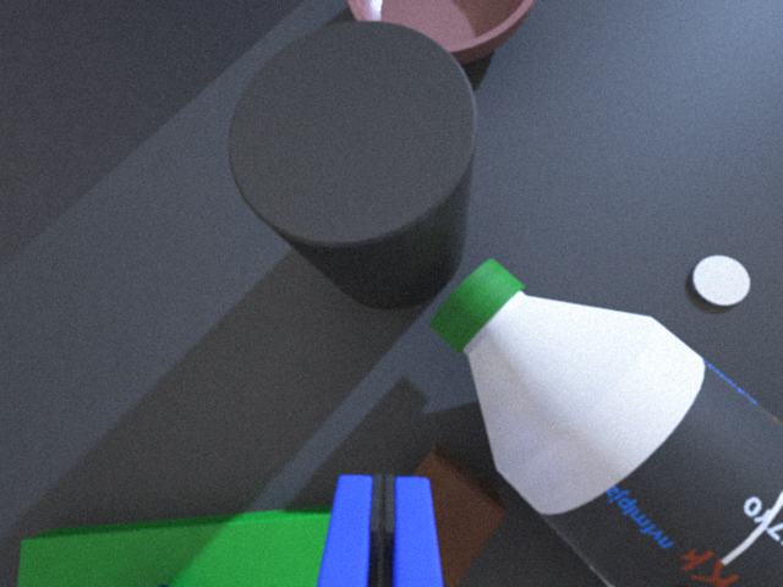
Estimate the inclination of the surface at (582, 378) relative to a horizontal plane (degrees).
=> Approximately 32 deg
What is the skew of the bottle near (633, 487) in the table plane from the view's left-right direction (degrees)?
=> Approximately 46 deg
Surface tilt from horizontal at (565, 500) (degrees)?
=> Approximately 50 deg
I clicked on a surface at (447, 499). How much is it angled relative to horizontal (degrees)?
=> Approximately 0 deg
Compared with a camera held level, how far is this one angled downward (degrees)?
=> Approximately 75 deg
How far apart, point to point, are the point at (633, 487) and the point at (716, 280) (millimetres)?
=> Approximately 103 mm
